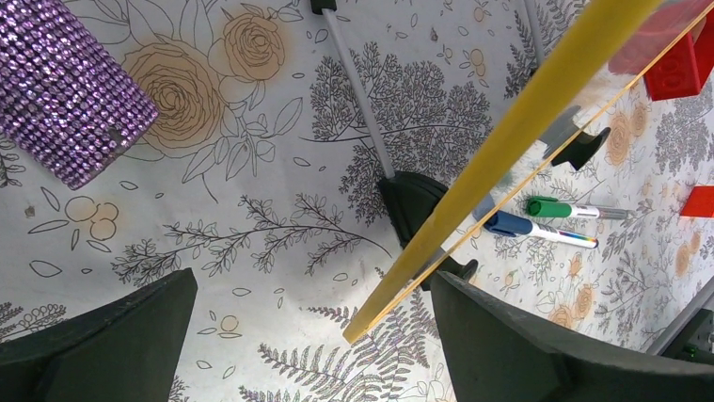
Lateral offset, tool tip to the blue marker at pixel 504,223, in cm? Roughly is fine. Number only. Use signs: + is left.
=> -12
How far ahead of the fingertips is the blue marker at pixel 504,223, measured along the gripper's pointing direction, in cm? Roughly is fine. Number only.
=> 8
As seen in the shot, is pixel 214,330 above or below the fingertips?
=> below
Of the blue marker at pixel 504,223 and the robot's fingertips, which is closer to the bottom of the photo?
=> the robot's fingertips
